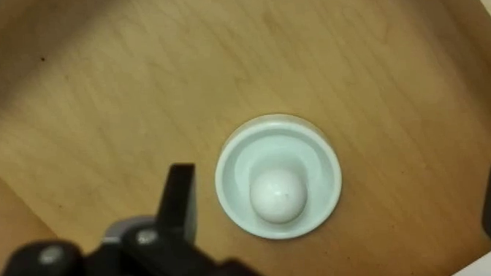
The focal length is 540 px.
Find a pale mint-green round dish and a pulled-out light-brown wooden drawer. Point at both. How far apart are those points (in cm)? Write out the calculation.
Pale mint-green round dish: at (278, 144), depth ≈ 42.0 cm
Pulled-out light-brown wooden drawer: at (212, 41), depth ≈ 41.5 cm
Gap across the image ≈ 9.5 cm
Depth gap = 42.0 - 41.5 = 0.5 cm
Total distance = sqrt(gap across the image^2 + depth gap^2) = sqrt(9.5^2 + 0.5^2) = 9.5 cm
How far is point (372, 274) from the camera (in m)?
0.470
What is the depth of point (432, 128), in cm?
42.7
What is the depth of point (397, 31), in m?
0.406
